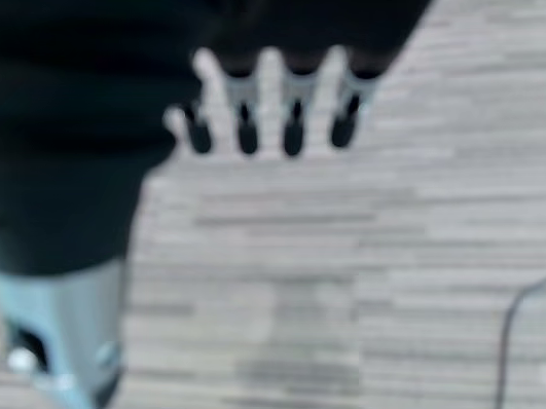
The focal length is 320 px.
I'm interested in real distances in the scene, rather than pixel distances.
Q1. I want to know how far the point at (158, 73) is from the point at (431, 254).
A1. 23.2 in

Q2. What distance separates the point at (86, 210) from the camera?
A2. 3.4 in

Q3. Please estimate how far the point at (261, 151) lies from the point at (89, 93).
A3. 26.5 in

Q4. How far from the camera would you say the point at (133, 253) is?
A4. 26.3 in

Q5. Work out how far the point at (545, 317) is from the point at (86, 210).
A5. 25.2 in

